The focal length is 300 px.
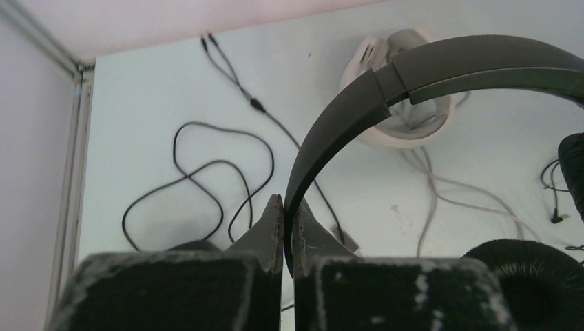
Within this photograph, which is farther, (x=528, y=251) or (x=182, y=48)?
(x=182, y=48)

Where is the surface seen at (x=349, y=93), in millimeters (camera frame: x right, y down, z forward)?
(18, -23, 94)

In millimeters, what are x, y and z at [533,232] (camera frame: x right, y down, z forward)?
(354, 97, 434)

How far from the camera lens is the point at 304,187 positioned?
0.334ft

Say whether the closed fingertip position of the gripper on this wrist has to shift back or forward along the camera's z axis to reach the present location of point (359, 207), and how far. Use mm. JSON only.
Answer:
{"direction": "forward", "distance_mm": 313}

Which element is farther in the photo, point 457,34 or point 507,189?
point 457,34

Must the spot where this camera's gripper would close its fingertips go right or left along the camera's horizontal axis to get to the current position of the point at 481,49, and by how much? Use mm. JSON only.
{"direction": "right", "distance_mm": 54}

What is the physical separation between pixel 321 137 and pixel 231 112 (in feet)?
1.544

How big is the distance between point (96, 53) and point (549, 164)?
2.856 feet

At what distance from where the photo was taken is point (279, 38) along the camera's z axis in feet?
1.974

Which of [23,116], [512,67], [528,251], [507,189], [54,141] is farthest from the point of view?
[54,141]

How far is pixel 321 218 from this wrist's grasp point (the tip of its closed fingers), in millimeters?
318

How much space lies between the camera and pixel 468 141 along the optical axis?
494mm

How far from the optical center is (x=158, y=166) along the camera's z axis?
1.664 ft

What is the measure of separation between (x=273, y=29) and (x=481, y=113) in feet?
1.401

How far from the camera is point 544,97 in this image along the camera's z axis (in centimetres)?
51.8

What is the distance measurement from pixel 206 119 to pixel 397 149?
0.336m

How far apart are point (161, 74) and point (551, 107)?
719 millimetres

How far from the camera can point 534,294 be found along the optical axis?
150 mm

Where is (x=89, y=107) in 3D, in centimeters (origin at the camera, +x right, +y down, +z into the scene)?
(-40.4, -11.6, 57.9)

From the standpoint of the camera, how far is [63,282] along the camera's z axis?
0.465 m

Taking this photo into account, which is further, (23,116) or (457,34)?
(457,34)

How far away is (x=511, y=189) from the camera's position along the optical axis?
460mm

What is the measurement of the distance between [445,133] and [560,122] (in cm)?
19.4

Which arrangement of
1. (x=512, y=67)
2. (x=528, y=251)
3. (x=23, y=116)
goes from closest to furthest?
(x=512, y=67) → (x=528, y=251) → (x=23, y=116)

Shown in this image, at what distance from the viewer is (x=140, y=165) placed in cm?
51.1

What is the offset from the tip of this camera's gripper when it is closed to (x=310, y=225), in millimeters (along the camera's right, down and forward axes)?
(8, 3, -48)
